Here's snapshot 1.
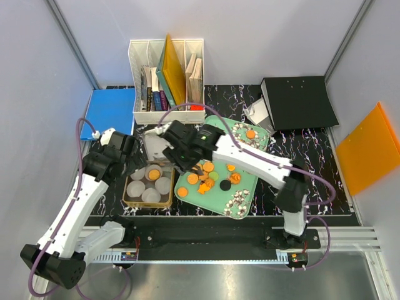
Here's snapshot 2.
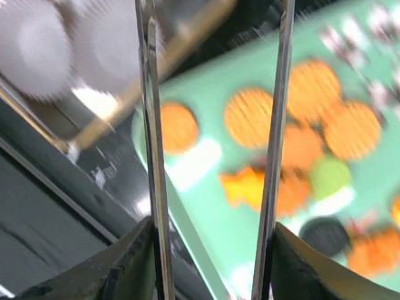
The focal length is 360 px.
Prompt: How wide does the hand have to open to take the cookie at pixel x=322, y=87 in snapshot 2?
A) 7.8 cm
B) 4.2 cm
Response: B) 4.2 cm

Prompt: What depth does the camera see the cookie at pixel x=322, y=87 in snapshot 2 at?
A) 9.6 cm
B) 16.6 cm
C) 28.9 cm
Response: C) 28.9 cm

